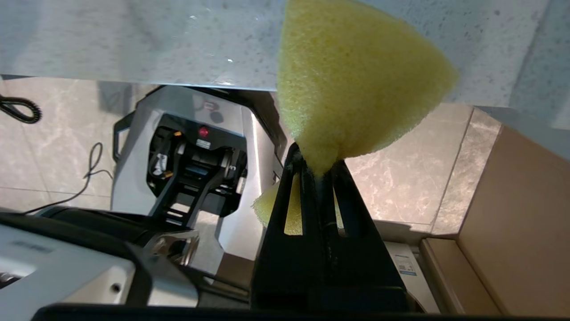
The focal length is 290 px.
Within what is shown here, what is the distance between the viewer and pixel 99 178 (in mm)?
1332

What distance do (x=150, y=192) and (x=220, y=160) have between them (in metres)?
0.283

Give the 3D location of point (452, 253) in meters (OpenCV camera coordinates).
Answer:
(0.674, 0.365, 1.186)

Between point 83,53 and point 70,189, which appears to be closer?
point 83,53

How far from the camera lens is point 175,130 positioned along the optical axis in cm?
98.1

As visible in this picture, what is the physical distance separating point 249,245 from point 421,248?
0.735 metres

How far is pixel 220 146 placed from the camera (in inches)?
38.68

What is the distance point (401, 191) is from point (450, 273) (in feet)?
1.168

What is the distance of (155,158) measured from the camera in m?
1.009

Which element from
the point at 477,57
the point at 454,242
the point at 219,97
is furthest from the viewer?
the point at 454,242

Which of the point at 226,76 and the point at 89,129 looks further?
the point at 89,129

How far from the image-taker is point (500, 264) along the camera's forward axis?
1.029 meters

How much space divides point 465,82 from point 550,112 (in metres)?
0.050

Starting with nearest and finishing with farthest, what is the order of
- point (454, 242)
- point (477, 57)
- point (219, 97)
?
point (477, 57) → point (219, 97) → point (454, 242)

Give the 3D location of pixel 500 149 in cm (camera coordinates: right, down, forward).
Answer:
(76.1, -5.6, 103.1)

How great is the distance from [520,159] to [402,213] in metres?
0.448

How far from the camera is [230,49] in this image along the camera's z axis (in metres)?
0.196

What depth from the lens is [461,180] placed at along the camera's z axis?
113.1 cm

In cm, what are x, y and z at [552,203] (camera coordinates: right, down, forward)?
(77.4, 11.1, 84.3)

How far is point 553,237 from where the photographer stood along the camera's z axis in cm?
84.0

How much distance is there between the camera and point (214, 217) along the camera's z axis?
1231 mm

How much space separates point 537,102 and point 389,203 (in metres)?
1.070
